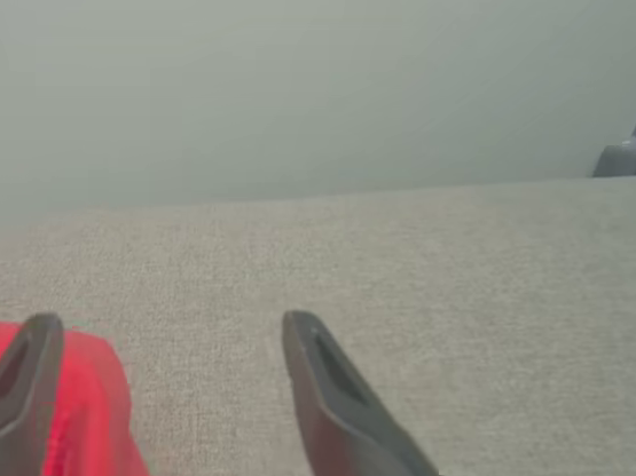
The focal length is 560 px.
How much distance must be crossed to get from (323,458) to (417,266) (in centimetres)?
21.5

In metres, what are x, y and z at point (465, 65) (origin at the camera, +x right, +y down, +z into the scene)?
(0.138, -0.165, 0.590)

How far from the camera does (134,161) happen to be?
57.4 cm

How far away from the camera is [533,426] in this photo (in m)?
0.217

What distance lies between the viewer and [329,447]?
3.24 inches

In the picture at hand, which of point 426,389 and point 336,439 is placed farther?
point 426,389

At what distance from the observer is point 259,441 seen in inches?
7.99

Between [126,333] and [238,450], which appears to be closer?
[238,450]

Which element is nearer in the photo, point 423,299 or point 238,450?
point 238,450

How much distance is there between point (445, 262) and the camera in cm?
29.7

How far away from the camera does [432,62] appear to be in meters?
0.581

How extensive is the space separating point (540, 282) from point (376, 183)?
1.227ft

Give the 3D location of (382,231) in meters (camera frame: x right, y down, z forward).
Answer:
(0.033, -0.003, 0.322)

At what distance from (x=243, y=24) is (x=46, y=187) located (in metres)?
0.268

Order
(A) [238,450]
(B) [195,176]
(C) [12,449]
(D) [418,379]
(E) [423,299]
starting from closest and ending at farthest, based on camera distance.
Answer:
(C) [12,449] < (A) [238,450] < (D) [418,379] < (E) [423,299] < (B) [195,176]

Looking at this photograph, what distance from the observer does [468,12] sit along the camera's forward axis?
1.830ft

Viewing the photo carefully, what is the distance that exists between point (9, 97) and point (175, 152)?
17.5 cm

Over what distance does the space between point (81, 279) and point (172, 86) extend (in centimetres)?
31.0

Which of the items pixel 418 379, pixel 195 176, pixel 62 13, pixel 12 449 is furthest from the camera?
pixel 195 176

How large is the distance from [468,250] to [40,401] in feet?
0.838

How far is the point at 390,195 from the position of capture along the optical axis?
1.193 feet

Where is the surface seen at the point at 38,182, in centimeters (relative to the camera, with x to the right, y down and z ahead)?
(-29.7, -6.1, 56.3)

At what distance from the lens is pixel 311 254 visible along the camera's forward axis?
300mm
